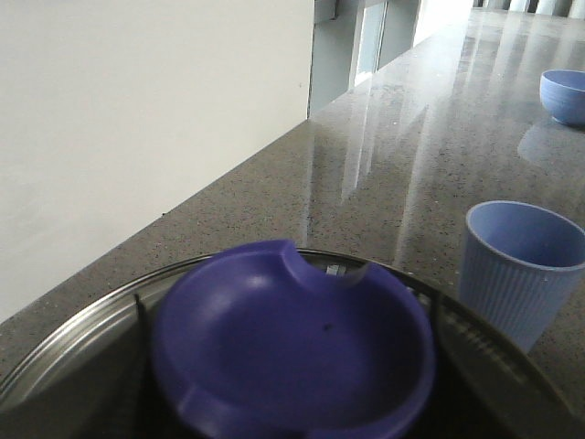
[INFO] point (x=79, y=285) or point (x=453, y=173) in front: point (x=79, y=285)
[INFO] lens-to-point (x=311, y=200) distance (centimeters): 53.3
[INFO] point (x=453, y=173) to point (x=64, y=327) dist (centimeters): 55.3
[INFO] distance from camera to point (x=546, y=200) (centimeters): 56.4
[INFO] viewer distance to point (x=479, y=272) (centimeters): 30.0
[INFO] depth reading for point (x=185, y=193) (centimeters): 51.8
